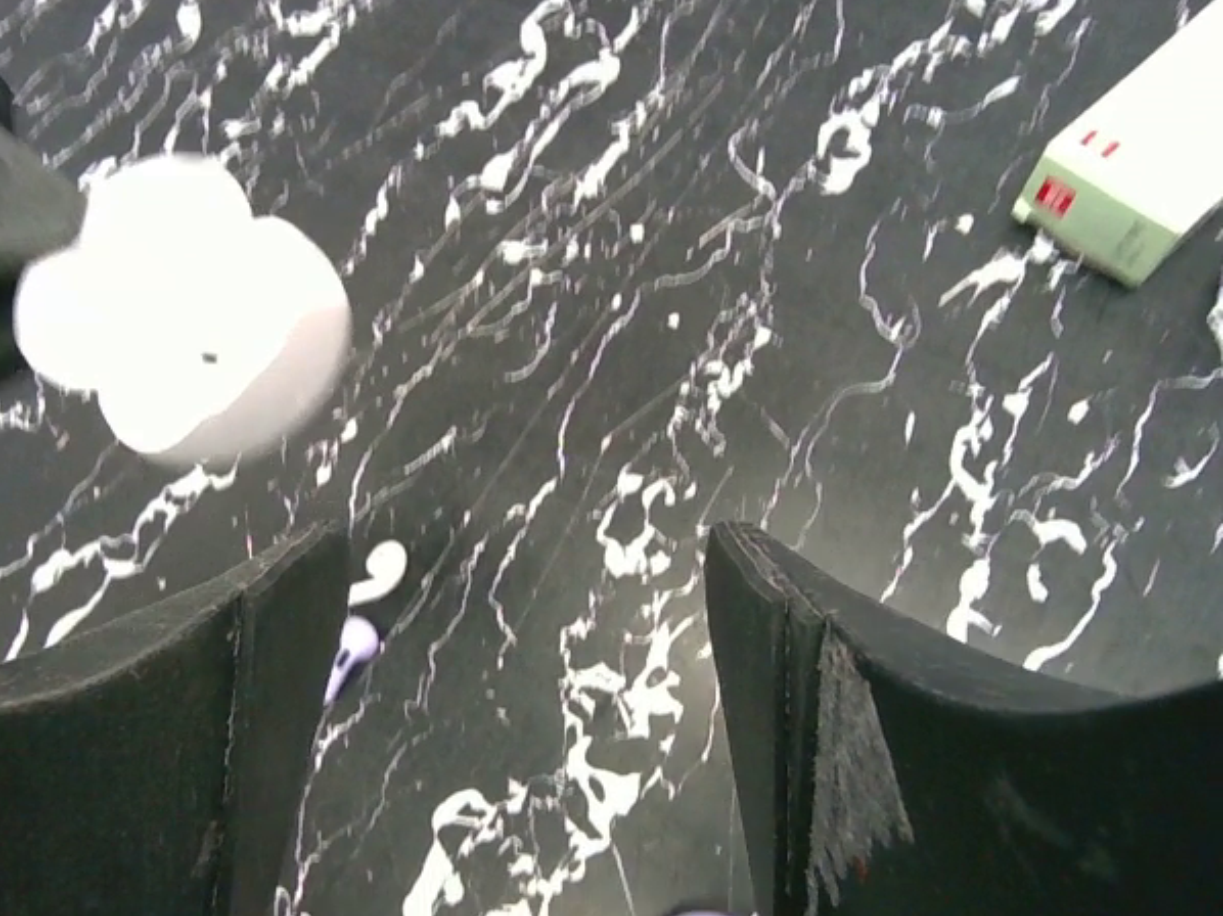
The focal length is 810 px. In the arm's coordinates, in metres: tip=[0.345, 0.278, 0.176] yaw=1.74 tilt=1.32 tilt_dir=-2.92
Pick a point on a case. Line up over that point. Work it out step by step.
Case: at (183, 334)
Where the gripper would land: (636, 671)
Offset right in the picture ≈ -0.054 m
Offset up in the picture ≈ 0.029 m
Picture right, in the arm's axes = (cos(yaw), sin(yaw)) = (cos(1.74), sin(1.74)) = (-0.168, 0.986)
Picture up, in the arm's axes = (-sin(yaw), cos(yaw)) = (-0.986, -0.168)
Move = offset right × picture right + offset up × picture up = -0.054 × (-0.168, 0.986) + 0.029 × (-0.986, -0.168) = (-0.020, -0.058) m
New position = tip + move = (0.345, 0.278) + (-0.020, -0.058) = (0.325, 0.220) m
Distance to move = √((-0.020)² + (-0.058)²) = 0.061 m
Lined up before moving (within 0.02 m)? 0.061 ≥ 0.02, so no
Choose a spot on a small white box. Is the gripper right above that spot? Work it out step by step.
Small white box: at (1131, 162)
Where the gripper would land: (636, 671)
Offset right in the picture ≈ 0.192 m
Offset up in the picture ≈ 0.160 m
Picture right, in the arm's axes = (cos(yaw), sin(yaw)) = (cos(1.74), sin(1.74)) = (-0.168, 0.986)
Picture up, in the arm's axes = (-sin(yaw), cos(yaw)) = (-0.986, -0.168)
Move = offset right × picture right + offset up × picture up = 0.192 × (-0.168, 0.986) + 0.160 × (-0.986, -0.168) = (-0.190, 0.162) m
New position = tip + move = (0.345, 0.278) + (-0.190, 0.162) = (0.155, 0.440) m
Distance to move = √((-0.190)² + 0.162²) = 0.250 m
Lined up (within 0.02 m)? 0.250 ≥ 0.02, so no
